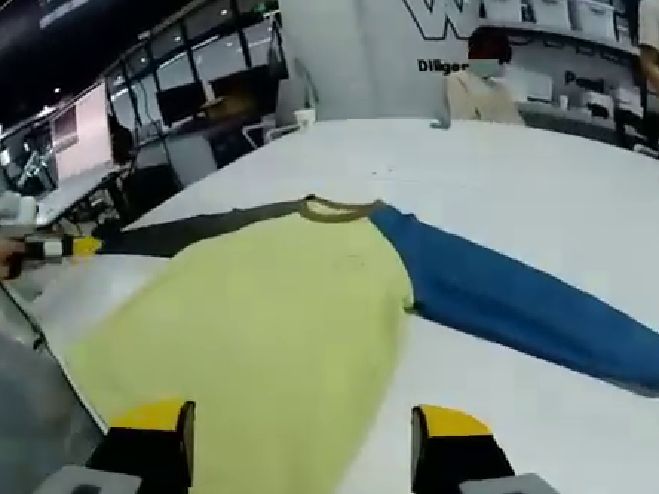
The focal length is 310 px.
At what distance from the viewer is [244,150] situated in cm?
237.8

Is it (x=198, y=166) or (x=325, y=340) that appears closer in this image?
(x=325, y=340)

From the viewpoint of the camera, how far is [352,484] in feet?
0.528

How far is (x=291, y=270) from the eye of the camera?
1.218 feet

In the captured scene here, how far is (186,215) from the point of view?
60.0 centimetres

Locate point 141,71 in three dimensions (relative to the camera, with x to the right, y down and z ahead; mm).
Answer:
(-3019, -3028, 3957)

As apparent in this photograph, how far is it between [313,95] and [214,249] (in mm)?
2525

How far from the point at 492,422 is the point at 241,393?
0.660 ft

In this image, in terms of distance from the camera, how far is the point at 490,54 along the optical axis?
46.85 inches

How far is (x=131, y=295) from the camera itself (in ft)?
1.241

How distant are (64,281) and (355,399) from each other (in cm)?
61.1

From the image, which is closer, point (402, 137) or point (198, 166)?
point (402, 137)

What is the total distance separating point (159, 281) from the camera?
398mm

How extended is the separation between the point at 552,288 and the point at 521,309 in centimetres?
5.8

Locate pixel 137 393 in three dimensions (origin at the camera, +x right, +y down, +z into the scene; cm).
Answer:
(-18.1, 14.1, 23.5)

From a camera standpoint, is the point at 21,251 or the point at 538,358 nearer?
the point at 538,358

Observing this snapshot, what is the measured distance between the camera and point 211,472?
171 mm
